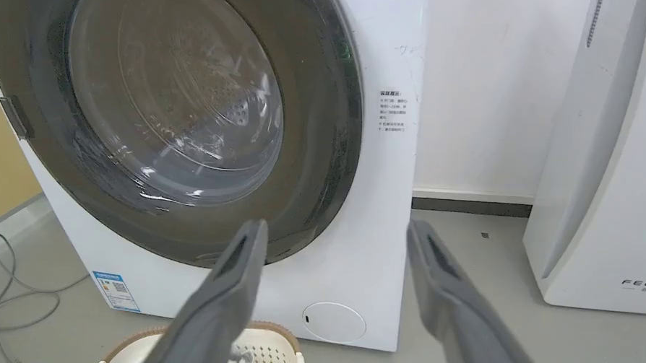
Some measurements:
Q1. distance from camera to pixel 386,252?
[A] 1730 millimeters
[B] 927 millimeters
[C] 497 millimeters
A1. C

Q2. Camera distance of pixel 630,264?
[A] 592 millimeters
[B] 342 millimeters
A2. A

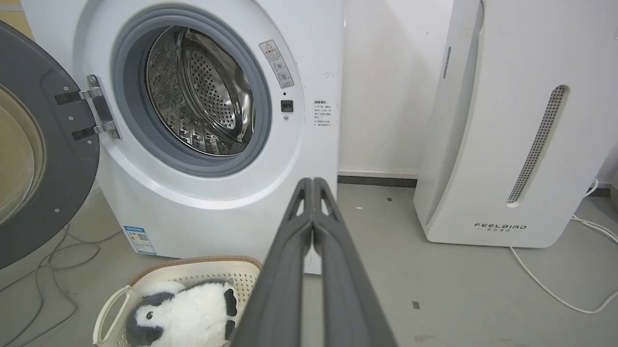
Q3. distance from camera to pixel 437,117?
[A] 675 millimeters
[B] 265 millimeters
[C] 423 millimeters
A3. A

Q4. Camera distance of pixel 281,23?
[A] 161 millimeters
[B] 107 millimeters
[C] 362 millimeters
[D] 241 millimeters
A4. C

